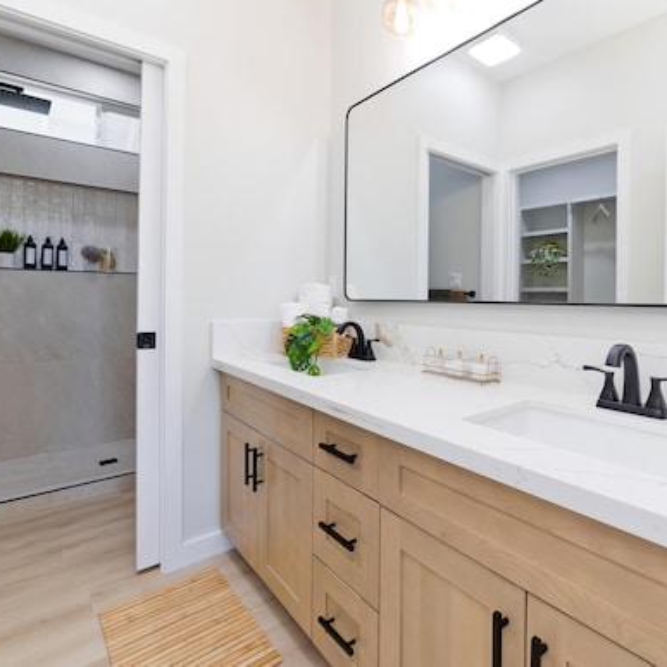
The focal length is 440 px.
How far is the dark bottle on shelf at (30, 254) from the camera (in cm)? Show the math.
Edges: (29, 235), (29, 269)
True size ≈ 21.5 cm
Apparent size = 269 - 235 = 34 px
Distance = focal length · true size / apparent size = 440 · 21.5 / 34 = 278.2 cm
